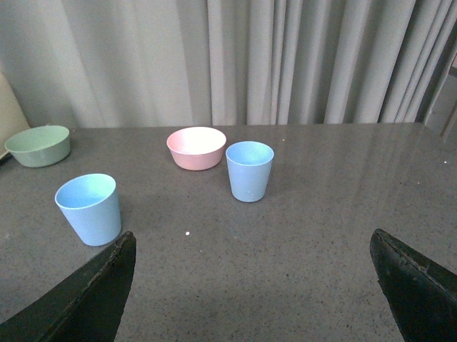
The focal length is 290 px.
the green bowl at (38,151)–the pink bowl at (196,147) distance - 0.310 m
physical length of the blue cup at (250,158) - 0.104 m
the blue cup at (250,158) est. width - 0.065 m
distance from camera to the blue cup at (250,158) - 0.492 m
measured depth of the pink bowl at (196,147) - 0.624 m
